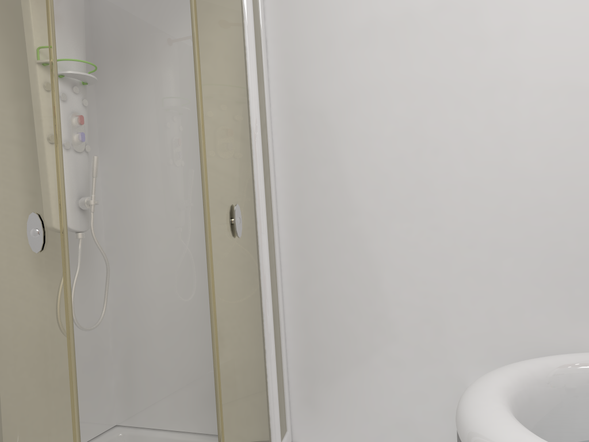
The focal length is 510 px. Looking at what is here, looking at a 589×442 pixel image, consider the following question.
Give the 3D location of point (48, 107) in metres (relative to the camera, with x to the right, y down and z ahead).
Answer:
(-0.67, -0.31, 1.38)

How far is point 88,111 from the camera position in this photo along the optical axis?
7.47 feet

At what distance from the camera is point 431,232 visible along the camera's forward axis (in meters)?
1.81

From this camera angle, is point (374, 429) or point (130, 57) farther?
point (130, 57)

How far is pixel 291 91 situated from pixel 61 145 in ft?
3.04

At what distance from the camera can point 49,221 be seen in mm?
1373

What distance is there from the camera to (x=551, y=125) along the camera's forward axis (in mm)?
1672

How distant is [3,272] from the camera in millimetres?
1369

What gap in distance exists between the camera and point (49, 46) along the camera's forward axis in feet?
4.51

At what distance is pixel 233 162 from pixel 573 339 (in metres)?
1.25

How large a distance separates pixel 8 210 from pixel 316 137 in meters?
1.08

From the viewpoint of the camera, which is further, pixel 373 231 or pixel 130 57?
pixel 130 57

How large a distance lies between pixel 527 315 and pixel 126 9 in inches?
80.4

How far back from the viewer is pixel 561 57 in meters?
1.66

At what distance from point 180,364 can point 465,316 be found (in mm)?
1192

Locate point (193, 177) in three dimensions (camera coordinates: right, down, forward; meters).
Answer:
(-0.42, -0.18, 2.15)

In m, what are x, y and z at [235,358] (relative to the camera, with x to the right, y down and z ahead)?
(-0.19, 0.43, 1.61)

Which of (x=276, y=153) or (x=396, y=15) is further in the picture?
(x=276, y=153)

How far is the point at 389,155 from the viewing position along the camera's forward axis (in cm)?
186

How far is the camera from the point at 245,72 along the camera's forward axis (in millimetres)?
1766

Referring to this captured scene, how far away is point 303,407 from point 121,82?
1596 millimetres

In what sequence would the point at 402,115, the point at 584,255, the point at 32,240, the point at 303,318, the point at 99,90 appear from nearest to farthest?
the point at 32,240 < the point at 584,255 < the point at 402,115 < the point at 303,318 < the point at 99,90

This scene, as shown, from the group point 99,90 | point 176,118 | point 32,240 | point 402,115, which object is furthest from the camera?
point 99,90
